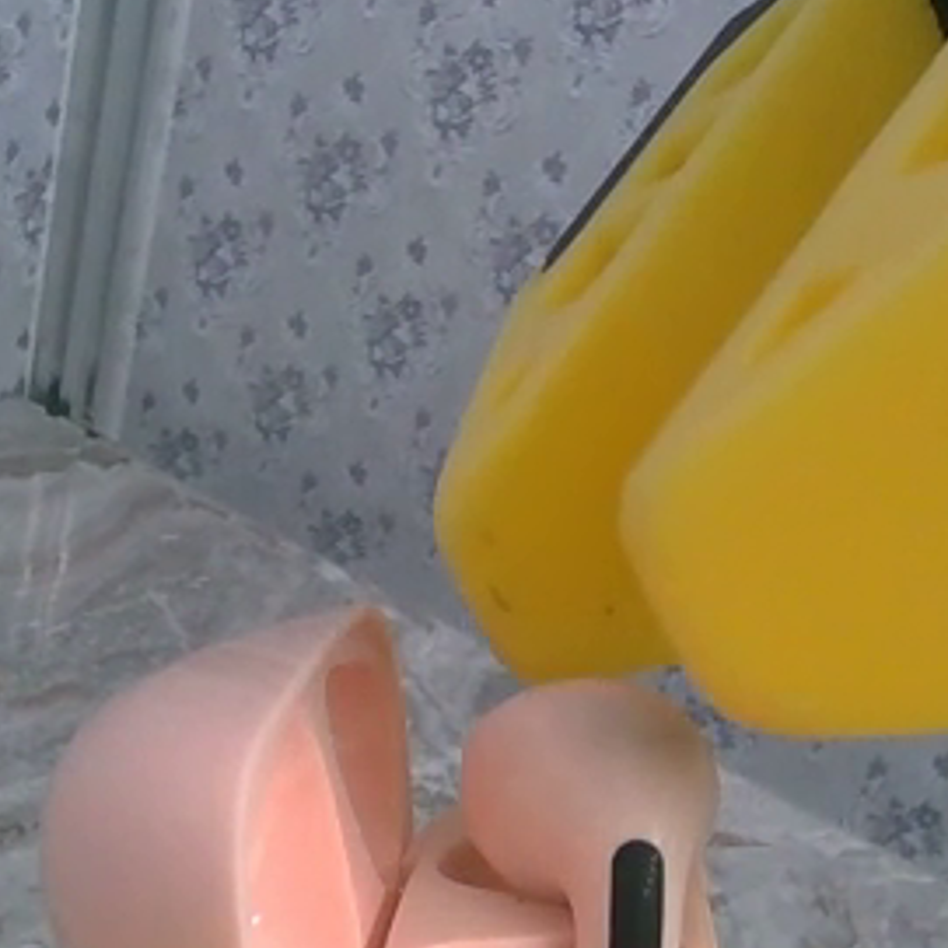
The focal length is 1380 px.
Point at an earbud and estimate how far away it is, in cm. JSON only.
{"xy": [585, 781], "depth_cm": 7.6}
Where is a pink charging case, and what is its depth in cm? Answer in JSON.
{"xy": [260, 925], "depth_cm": 6.8}
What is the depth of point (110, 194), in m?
0.764
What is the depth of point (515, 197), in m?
0.672
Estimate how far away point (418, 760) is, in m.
0.575
